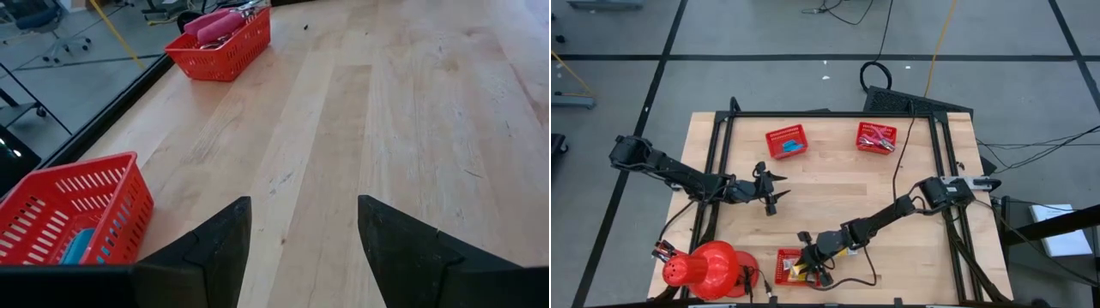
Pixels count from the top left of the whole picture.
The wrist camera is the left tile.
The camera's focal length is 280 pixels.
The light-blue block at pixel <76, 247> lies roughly 20.8 cm from the fingertips.
